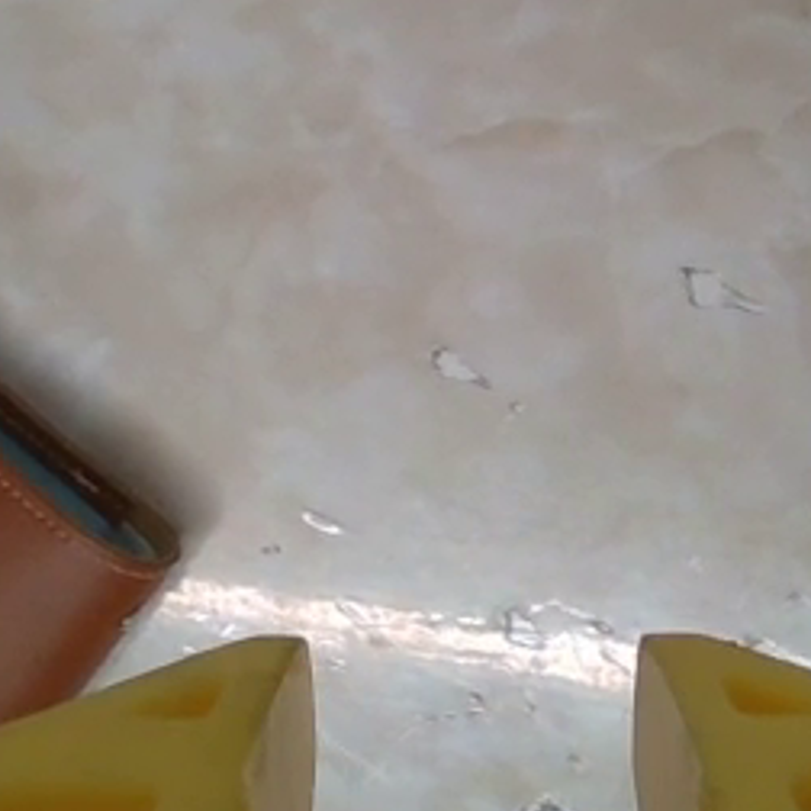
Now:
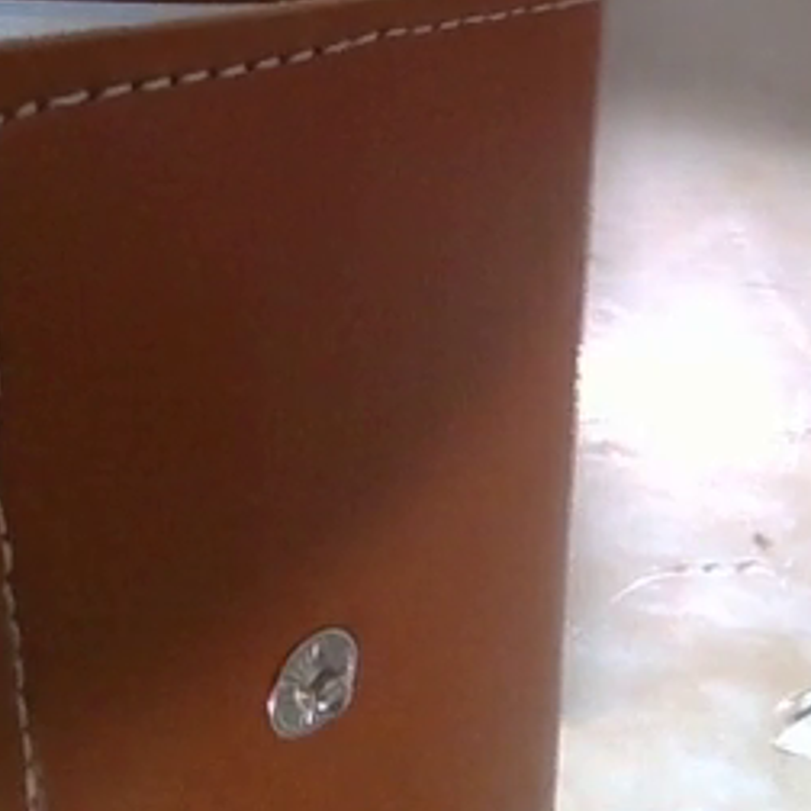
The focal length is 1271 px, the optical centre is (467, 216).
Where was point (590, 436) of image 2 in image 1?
[365, 634]
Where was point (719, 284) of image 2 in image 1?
[416, 538]
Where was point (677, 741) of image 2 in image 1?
out of view
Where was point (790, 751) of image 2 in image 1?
out of view
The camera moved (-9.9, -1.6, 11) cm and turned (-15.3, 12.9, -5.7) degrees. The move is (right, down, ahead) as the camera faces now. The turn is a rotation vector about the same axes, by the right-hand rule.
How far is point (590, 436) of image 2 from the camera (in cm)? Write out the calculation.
Match in image 1: (365, 634)
Lens distortion: small
Corrected for the turn = (365, 634) rotated by (15.3, -12.9, 5.7) degrees = (53, 264)
Shift in x = 53 - 590 = -537 px
Pixels from centre = 53 - 467 = -414 px
Depth = (focal length * move right - pixels from centre * move ahead) / shift = (1271 * (-9.9) - (-414) * 11) / (-537) = (-12582.9 - (-4554)) / (-537) = -8028.9 / (-537) = 15.0 cm
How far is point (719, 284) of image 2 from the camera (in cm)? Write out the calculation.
Match in image 1: (416, 538)
Lens distortion: small
Corrected for the turn = (416, 538) rotated by (15.3, -12.9, 5.7) degrees = (111, 175)
Shift in x = 111 - 719 = -608 px
Pixels from centre = 111 - 467 = -356 px
Depth = (focal length * move right - pixels from centre * move ahead) / shift = (1271 * (-9.9) - (-356) * 11) / (-608) = (-12582.9 - (-3916)) / (-608) = -8666.9 / (-608) = 14.3 cm
